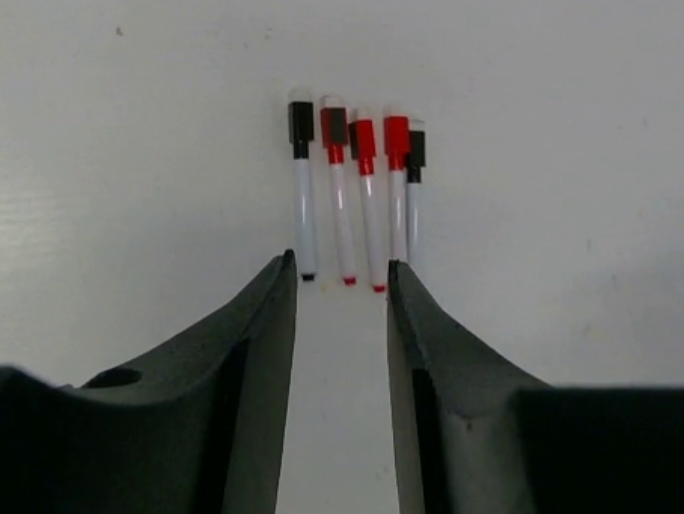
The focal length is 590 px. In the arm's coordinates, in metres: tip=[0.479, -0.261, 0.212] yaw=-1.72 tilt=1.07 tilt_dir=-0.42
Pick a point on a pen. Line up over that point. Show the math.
Pen: pixel (333, 107)
Going straight down, the gripper lands at: (198, 272)
Offset right in the image ~ 0.072 m
Offset up in the image ~ 0.099 m
Image right, in the arm's axes = (cos(yaw), sin(yaw)) = (cos(-1.72), sin(-1.72)) = (-0.149, -0.989)
Image up, in the arm's axes = (-sin(yaw), cos(yaw)) = (0.989, -0.149)
Move = offset right * image right + offset up * image up = 0.072 * (-0.149, -0.989) + 0.099 * (0.989, -0.149) = (0.087, -0.086) m
New position = tip + move = (0.479, -0.261) + (0.087, -0.086) = (0.566, -0.347) m
Length of the move = sqrt(0.087**2 + (-0.086)**2) = 0.122 m
Lined up to begin with (within 0.02 m)? 0.122 >= 0.02, so no
